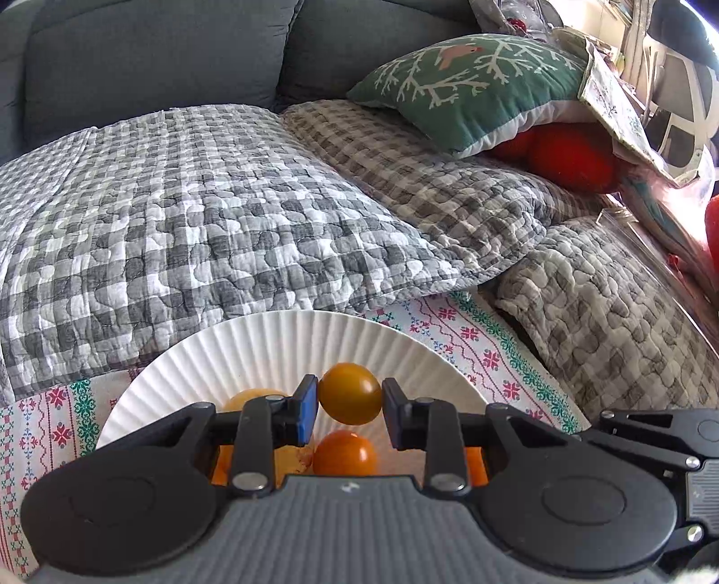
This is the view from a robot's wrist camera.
(1) Teleop here, how wide is the yellow-orange tomato near <348, 392> so I can set the jaws?
1) 3.0 cm
2) 4.1 cm
3) 5.8 cm
Solution: 1)
(2) what depth is the green pillow at
1) 65.6 cm
2) 30.6 cm
Solution: 2)
(3) Which is at less depth: the yellow-orange tomato near <348, 392> or the grey checked quilt near <143, 232>?
1) the grey checked quilt
2) the yellow-orange tomato
Solution: 2)
(4) Camera distance of the white ribbed plate?
1) 27.2 cm
2) 18.6 cm
Solution: 2)
